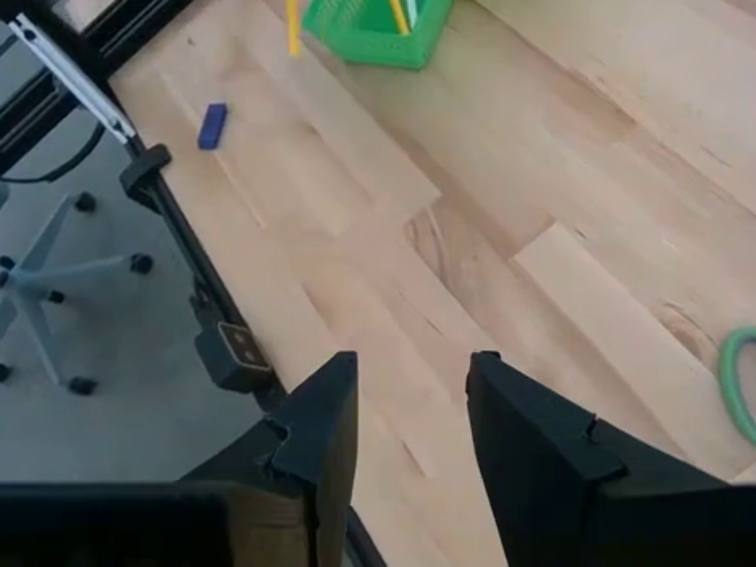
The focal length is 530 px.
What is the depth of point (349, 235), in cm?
43.9
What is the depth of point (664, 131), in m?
0.375
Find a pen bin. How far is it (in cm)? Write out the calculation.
Position in the image: (399, 52)
Edge pixels: (306, 29), (443, 29)
Span in the image = 443 - 306 = 137 px
True span ≈ 12.0 cm
Distance = focal length * true span / span in the image = 530 * 12.0 / 137 = 46.4 cm
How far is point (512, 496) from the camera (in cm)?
8.3
